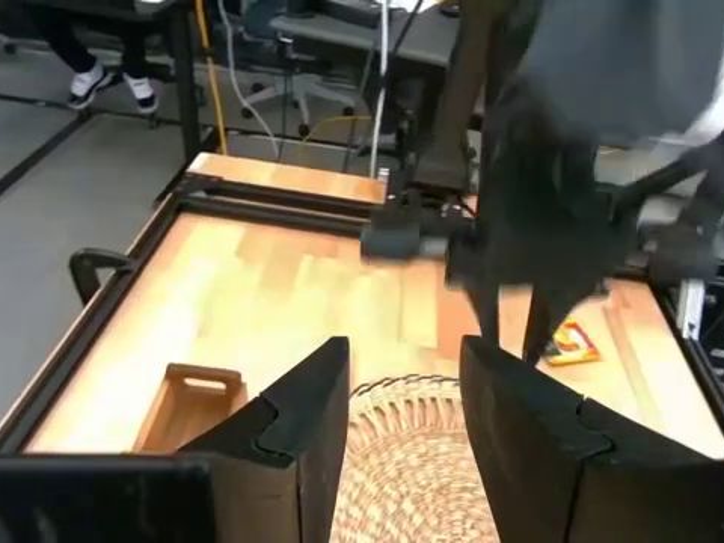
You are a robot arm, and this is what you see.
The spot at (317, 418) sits 68 mm from the camera.
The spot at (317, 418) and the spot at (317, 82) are 2944 mm apart.
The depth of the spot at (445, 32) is 1064 mm.
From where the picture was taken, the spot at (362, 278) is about 659 mm away.
